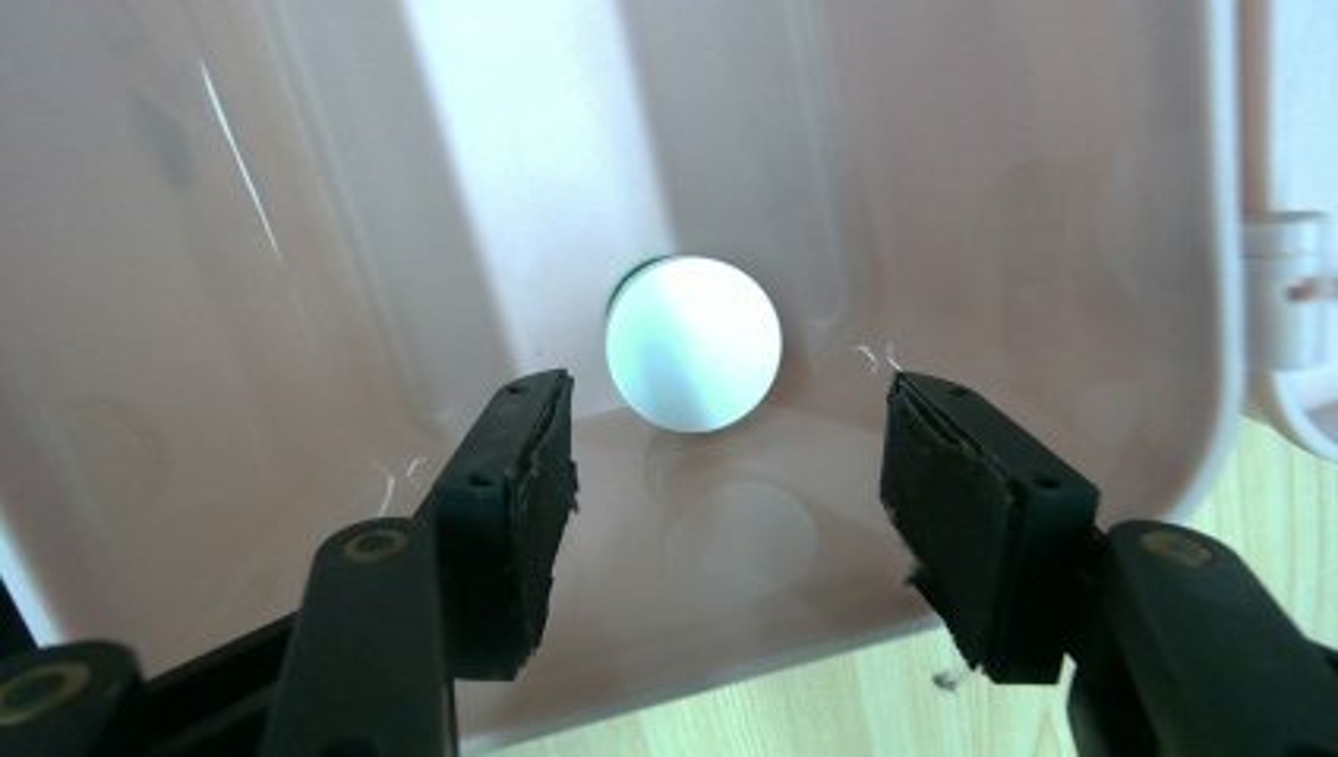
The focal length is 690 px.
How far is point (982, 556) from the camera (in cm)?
7.4
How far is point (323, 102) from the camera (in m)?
0.186
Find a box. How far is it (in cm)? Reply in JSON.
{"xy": [238, 238], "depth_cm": 18.8}
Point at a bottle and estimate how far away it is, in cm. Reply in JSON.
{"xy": [689, 345], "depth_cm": 15.4}
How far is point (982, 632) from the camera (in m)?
0.074
